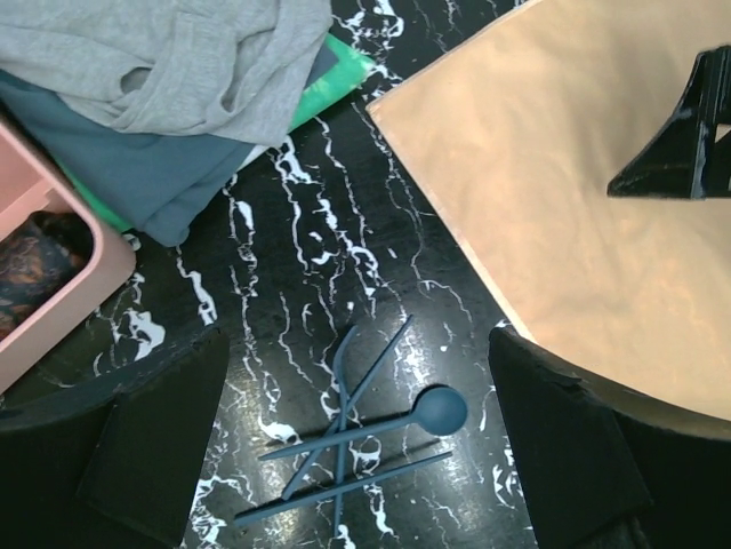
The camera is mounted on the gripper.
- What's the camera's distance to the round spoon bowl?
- approx. 38.0cm
